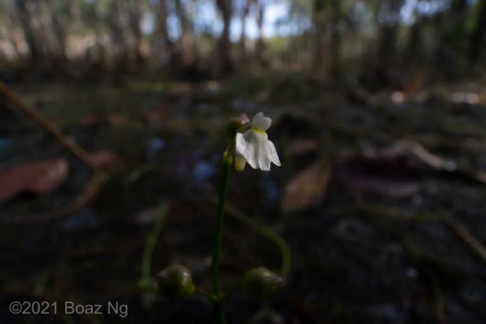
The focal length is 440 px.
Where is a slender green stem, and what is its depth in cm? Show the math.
Location: (219, 235)
Edges: (217, 322), (231, 145)
Size in pixels = √((231 - 217)² + (322 - 145)²) = 178 px
True size ≈ 1.9 cm
Distance = focal length · true size / size in pixels = 440 · 1.9 / 178 = 4.7 cm
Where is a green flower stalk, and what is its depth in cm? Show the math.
Location: (245, 152)
Edges: (218, 323), (258, 112)
Size in pixels = √((258 - 218)² + (323 - 112)²) = 215 px
True size ≈ 2.3 cm
Distance = focal length · true size / size in pixels = 440 · 2.3 / 215 = 4.7 cm
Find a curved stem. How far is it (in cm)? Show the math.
Location: (152, 244)
Edges: (142, 284), (164, 201)
Size in pixels = √((164 - 142)² + (284 - 201)²) = 86 px
True size ≈ 1.6 cm
Distance = focal length · true size / size in pixels = 440 · 1.6 / 86 = 8.2 cm
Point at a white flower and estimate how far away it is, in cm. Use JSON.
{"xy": [255, 145], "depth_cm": 4.8}
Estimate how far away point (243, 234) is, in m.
0.086
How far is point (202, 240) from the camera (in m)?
0.085
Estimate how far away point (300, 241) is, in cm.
8.3
